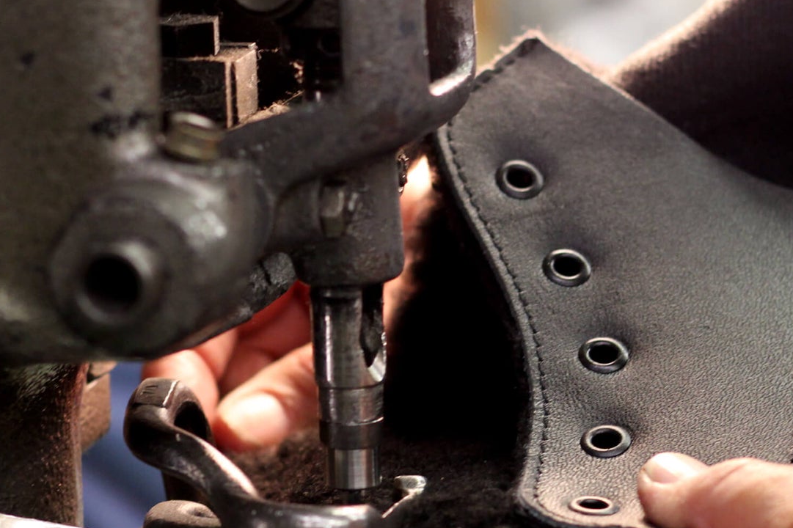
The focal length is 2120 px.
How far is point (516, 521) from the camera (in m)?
0.40
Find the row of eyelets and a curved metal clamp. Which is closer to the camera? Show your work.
Row of eyelets: at (595, 348), depth ~ 43.3 cm
Curved metal clamp: at (238, 500), depth ~ 37.3 cm
Comparison: 37.3 < 43.3
Closer: curved metal clamp
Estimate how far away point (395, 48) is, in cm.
35.0
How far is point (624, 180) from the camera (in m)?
0.46
